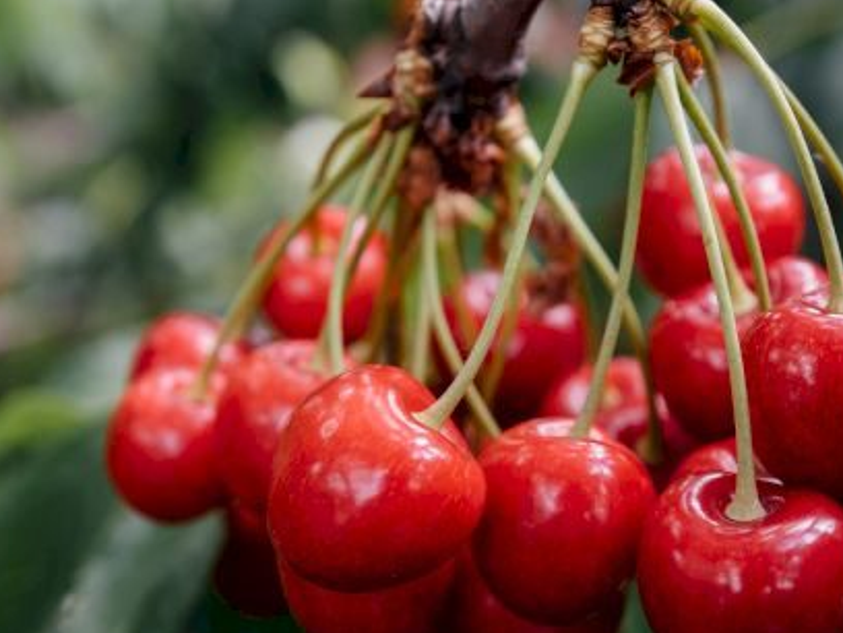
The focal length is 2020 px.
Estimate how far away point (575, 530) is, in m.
0.194
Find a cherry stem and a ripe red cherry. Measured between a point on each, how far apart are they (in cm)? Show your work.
Cherry stem: pixel (722, 292), depth ≈ 18.9 cm
Ripe red cherry: pixel (748, 586), depth ≈ 18.6 cm
Offset across the image ≈ 2.7 cm
Depth offset = 18.9 - 18.6 = 0.3 cm
Total distance = √(offset across the image² + depth offset²) = √(2.7² + 0.3²) = 2.7 cm
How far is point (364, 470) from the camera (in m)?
0.188
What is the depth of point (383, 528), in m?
0.188
